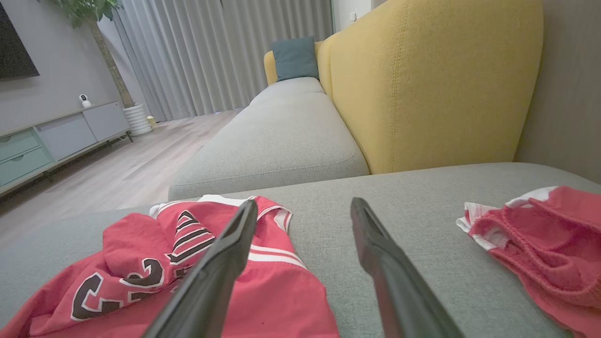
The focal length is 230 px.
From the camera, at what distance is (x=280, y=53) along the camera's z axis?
2.491m

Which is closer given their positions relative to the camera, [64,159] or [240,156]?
[240,156]

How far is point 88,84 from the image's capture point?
2.632 meters

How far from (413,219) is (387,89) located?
30.7 cm

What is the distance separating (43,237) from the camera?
418mm

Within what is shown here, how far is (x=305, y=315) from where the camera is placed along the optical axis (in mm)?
177

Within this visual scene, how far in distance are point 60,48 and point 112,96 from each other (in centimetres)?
73.0

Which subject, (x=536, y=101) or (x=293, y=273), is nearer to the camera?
(x=293, y=273)

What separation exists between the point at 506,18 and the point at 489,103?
0.142 metres

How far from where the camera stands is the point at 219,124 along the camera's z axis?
284.3 centimetres

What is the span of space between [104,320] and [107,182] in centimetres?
197.6

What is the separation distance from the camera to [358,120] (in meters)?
0.693

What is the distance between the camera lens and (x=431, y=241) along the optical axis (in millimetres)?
248

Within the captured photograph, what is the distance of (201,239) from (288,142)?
47.7cm

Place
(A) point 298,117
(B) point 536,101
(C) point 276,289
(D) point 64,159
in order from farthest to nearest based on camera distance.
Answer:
(D) point 64,159, (A) point 298,117, (B) point 536,101, (C) point 276,289

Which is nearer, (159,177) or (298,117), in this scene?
(298,117)

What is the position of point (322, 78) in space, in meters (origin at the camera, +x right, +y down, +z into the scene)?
(0.189, -0.950, 2.001)

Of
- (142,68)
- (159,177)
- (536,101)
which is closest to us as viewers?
(536,101)

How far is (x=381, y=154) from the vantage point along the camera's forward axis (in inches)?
21.90

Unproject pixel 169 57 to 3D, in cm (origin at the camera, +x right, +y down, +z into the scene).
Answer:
(-189.4, -189.7, 328.8)

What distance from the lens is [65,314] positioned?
19.8 centimetres

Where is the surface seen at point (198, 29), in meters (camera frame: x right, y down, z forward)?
(-1.403, -2.190, 3.128)

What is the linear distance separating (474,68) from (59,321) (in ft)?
2.194
